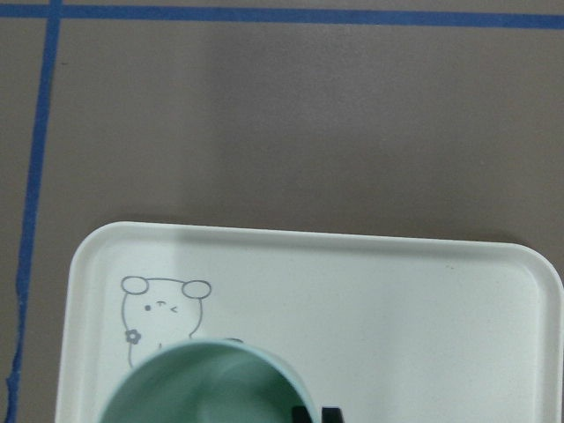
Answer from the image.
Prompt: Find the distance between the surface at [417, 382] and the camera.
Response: 0.258 m.

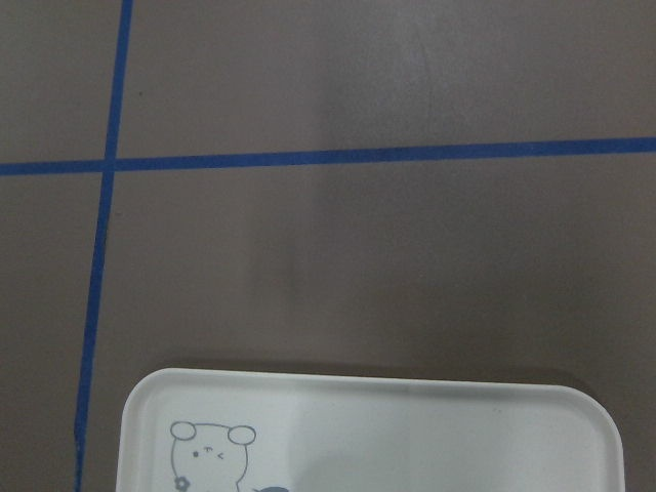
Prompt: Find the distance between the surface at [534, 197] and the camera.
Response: 0.311 m.

